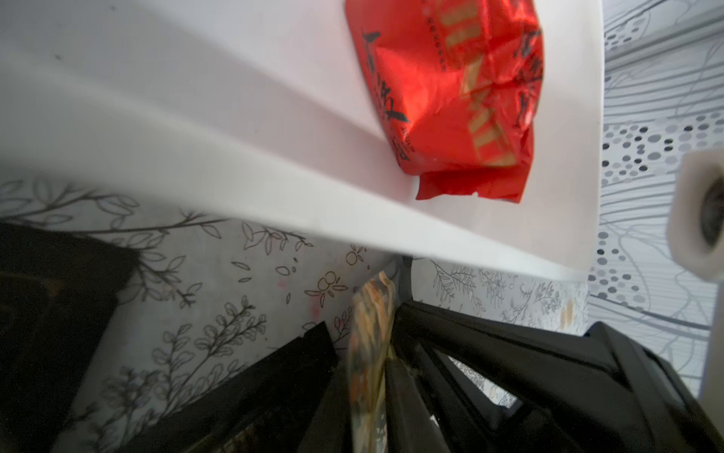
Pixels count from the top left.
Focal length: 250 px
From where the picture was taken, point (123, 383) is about 6.3 cm away.
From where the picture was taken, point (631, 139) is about 50.1 cm away.
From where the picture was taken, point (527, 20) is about 7.3 cm away.
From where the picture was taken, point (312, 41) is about 9.2 cm away.
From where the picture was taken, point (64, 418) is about 5.6 cm away.
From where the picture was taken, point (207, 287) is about 7.5 cm away.
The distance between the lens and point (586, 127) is 14.9 cm.
